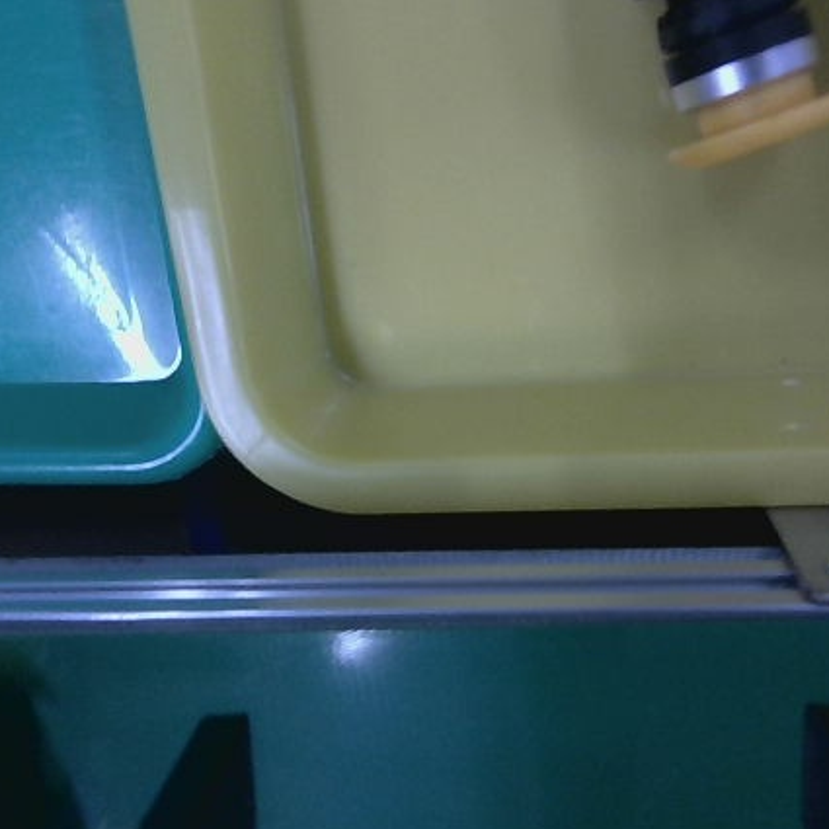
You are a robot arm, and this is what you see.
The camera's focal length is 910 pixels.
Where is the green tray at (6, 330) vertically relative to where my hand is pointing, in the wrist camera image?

2.7 inches up

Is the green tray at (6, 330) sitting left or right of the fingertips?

left

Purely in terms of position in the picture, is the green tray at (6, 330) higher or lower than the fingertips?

higher

